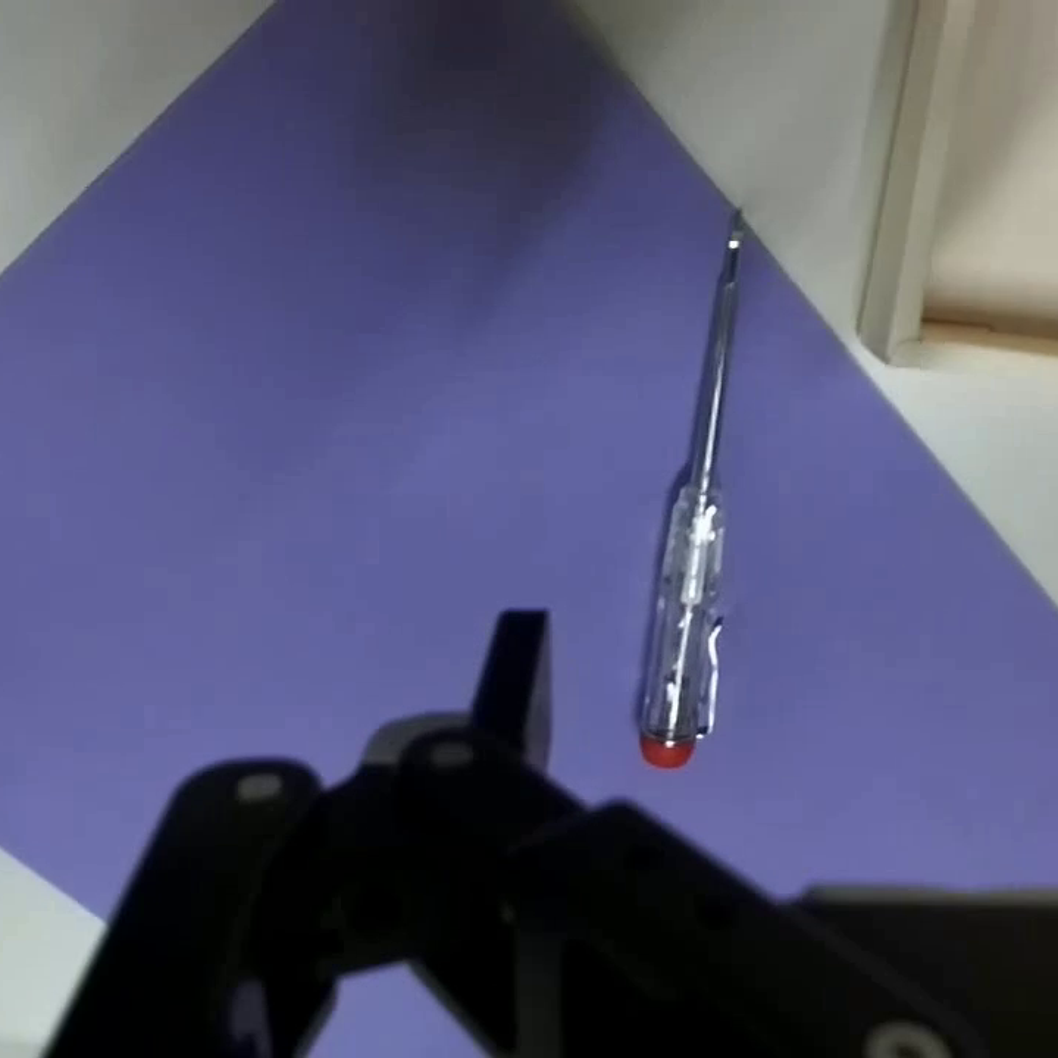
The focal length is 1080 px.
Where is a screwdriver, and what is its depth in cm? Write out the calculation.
Location: (686, 622)
Endpoints: (669, 767), (738, 210)
Size in pixels = √((738 - 669)² + (767 - 210)²) = 561 px
Actual size ≈ 14.5 cm
Distance from the camera = focal length · actual size / size in pixels = 1080 · 14.5 / 561 = 27.9 cm
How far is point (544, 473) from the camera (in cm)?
27.3
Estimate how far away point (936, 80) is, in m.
0.23
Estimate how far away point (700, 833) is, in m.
0.31
